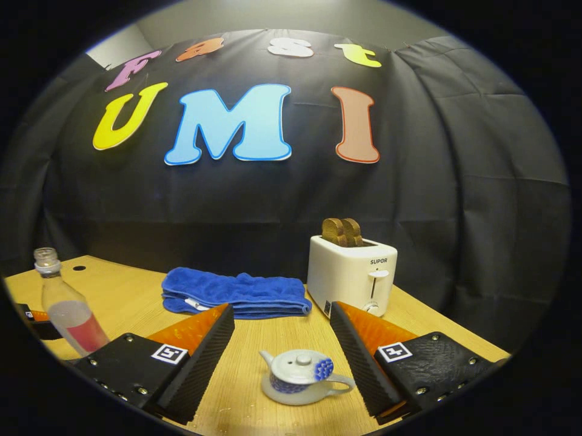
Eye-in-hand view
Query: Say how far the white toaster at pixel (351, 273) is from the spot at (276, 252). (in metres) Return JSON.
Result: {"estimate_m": 0.266}
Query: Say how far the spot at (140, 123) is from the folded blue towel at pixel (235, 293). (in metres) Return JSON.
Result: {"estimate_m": 0.651}
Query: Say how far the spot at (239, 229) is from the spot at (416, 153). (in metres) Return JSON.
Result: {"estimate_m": 0.642}
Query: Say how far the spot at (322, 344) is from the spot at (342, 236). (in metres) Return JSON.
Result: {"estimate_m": 0.234}
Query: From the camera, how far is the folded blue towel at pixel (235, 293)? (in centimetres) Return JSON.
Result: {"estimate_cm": 37.1}
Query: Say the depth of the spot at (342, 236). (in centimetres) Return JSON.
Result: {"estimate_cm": 37.6}
